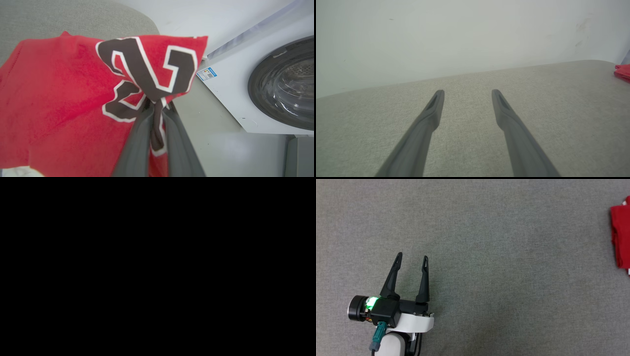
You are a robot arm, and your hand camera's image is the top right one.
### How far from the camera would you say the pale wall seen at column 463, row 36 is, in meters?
0.473 meters.

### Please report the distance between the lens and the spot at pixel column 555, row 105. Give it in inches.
9.0 inches.

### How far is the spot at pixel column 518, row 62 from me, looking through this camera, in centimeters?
59.5 centimeters.

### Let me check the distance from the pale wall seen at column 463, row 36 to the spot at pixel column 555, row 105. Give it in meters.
0.388 meters.

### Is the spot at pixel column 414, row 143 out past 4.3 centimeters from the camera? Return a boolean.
True

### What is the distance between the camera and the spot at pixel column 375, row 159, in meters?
0.150 meters.

